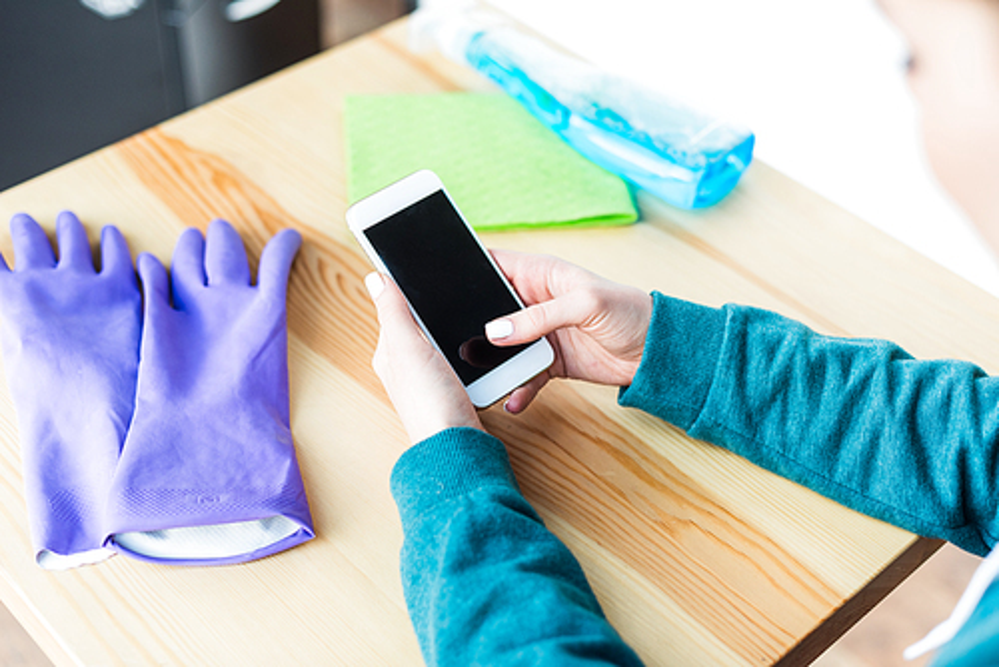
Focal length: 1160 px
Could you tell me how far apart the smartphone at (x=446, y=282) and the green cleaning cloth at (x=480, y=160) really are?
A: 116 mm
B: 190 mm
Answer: B: 190 mm
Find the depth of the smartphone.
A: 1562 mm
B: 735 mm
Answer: B: 735 mm
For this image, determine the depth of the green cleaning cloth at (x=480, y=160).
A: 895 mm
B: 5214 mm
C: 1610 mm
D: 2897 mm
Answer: A: 895 mm
